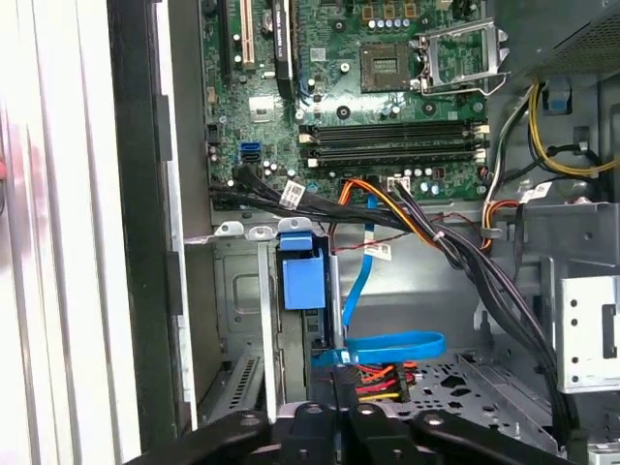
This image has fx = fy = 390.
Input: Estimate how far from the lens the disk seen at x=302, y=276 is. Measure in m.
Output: 0.201 metres, roughly.
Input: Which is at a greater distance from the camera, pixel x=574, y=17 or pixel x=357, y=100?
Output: The more distant is pixel x=357, y=100.
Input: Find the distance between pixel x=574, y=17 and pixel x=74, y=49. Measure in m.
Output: Roughly 0.402 metres.
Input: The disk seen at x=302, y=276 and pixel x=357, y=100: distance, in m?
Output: I'd say 0.201 metres.
